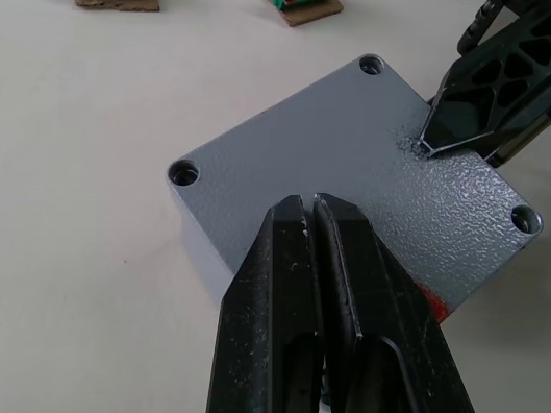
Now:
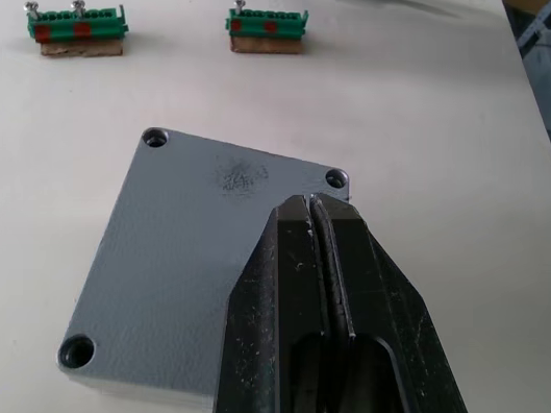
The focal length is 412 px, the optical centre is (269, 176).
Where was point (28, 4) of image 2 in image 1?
out of view
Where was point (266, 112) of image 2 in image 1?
[306, 78]
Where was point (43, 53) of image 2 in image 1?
[77, 4]
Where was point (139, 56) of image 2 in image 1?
[176, 14]
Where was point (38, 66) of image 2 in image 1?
[72, 16]
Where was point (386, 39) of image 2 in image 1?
[420, 13]
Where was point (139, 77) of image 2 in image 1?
[177, 35]
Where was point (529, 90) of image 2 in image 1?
out of view
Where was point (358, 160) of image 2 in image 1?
hidden
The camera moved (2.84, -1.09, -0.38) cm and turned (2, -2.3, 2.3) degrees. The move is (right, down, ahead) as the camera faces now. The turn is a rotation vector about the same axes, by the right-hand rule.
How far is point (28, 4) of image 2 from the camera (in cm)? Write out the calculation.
In image 1: out of view, so can't triangulate
Depth by eye ≈ 20.2 cm
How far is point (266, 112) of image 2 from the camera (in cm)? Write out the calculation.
In image 1: (306, 78)
Lens distortion: small
Without the rotation = (306, 78) rotated by (-2, 2.3, -2.3) degrees = (319, 91)
Parallax in x = 319 − 266 = 53 px
Pixels from centre = 319 − 269 = 50 px
Depth = (focal length × move right − pixels from centre × move ahead) ÷ parallax = (412 × 2.84 − 50 × (-0.38)) ÷ 53 = (1170.08 − (-19)) ÷ 53 = 1189.08 ÷ 53 = 22.4 cm
